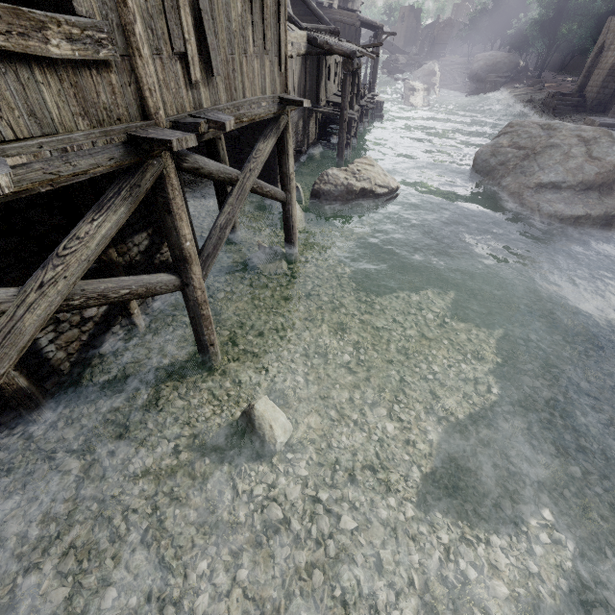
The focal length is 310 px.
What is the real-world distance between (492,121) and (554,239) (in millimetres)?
25064

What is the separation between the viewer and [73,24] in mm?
2875

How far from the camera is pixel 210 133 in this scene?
503 cm

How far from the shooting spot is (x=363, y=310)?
344 inches

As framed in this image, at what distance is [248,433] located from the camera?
18.4ft

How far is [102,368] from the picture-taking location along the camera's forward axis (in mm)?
6547

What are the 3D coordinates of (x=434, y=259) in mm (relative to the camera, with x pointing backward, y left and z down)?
(-11055, -4577, -1710)

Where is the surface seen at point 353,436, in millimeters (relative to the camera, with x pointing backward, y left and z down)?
(-5902, -876, 2481)

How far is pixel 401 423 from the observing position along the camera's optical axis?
620cm

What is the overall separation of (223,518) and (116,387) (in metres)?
3.36

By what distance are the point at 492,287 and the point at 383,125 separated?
23.7 meters

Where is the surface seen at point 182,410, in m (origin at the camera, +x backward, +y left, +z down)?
(-6.04, 2.46, 2.03)

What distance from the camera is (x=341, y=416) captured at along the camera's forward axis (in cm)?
623

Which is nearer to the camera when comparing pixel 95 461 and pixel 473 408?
pixel 95 461

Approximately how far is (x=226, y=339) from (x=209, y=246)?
259cm

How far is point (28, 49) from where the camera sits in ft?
8.57

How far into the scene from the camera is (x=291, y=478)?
5285 millimetres

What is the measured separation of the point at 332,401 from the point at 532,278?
28.3 feet

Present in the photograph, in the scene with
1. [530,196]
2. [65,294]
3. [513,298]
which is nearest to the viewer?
[65,294]

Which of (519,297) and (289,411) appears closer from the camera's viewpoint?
(289,411)

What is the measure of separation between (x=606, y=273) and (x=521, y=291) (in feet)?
12.1

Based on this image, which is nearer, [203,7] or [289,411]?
[203,7]

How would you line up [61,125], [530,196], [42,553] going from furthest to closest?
[530,196], [42,553], [61,125]
